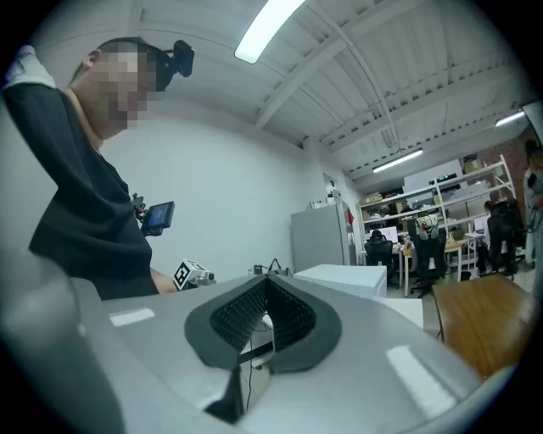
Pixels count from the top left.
- What's the distance from my viewpoint to the spot at (211, 238)? Roughly is fine.
- Roughly 100 centimetres.
- Depth-wise, which is further back, the spot at (224, 278) or the spot at (321, 97)?
- The spot at (321, 97).
- Estimate the distance between the camera and the spot at (232, 253). Roughly is fine.
- Roughly 108 centimetres.
